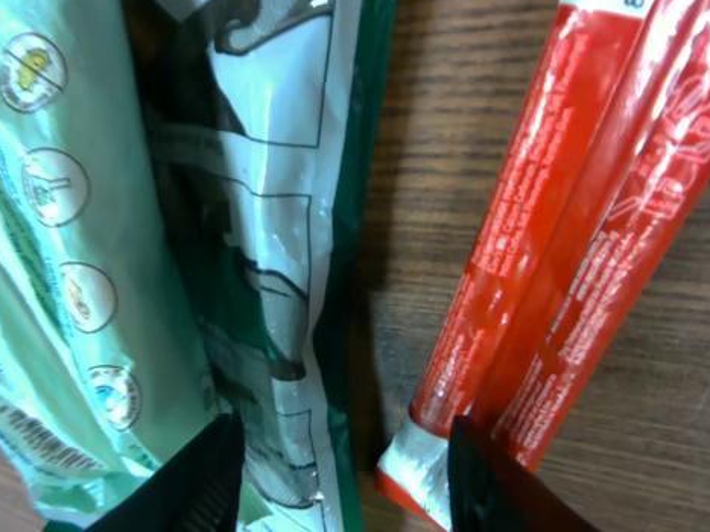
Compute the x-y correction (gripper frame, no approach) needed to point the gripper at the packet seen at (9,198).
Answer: left by 5.8 cm / up by 4.5 cm
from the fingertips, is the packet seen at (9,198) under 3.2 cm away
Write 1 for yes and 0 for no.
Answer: 0
